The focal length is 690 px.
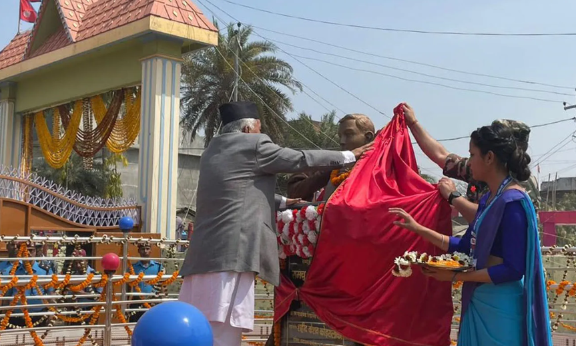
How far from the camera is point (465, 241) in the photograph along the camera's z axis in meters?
3.33

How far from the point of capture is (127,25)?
41.6 ft

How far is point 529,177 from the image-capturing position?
9.97 feet

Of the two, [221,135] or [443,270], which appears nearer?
[443,270]

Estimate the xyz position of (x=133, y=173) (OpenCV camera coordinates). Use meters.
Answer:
(-6.48, 0.02, 29.03)

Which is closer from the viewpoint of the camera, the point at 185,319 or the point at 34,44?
the point at 185,319

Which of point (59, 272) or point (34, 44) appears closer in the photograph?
point (59, 272)

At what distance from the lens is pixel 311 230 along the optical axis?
3.85 meters

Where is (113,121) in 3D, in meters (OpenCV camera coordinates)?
(-3.65, -1.08, 14.50)

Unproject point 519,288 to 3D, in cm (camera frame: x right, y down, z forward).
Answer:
(100, 50, 294)

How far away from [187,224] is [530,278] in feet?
68.5

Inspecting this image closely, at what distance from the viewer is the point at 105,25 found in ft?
44.9

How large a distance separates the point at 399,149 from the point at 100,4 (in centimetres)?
1241

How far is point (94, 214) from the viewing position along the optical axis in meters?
13.3

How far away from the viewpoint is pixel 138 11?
1275 cm

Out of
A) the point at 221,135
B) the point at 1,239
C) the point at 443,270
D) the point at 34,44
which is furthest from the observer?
the point at 34,44

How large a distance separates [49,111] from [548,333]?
1524 cm

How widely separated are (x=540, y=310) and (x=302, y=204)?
1594 millimetres

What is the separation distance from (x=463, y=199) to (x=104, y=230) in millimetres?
10619

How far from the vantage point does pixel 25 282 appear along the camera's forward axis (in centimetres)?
541

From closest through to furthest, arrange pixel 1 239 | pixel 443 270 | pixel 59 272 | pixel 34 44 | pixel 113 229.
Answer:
pixel 443 270 < pixel 1 239 < pixel 59 272 < pixel 113 229 < pixel 34 44

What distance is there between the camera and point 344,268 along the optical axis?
3739 millimetres

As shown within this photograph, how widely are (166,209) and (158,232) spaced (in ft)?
1.48
